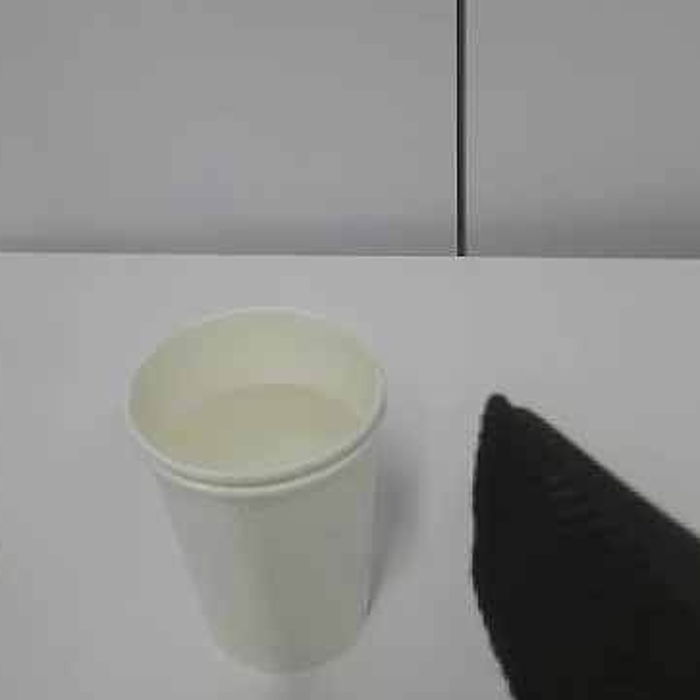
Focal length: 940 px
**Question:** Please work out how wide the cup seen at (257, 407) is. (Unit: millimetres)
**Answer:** 58 millimetres or so.

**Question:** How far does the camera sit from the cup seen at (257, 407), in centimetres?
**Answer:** Around 29.6 centimetres.

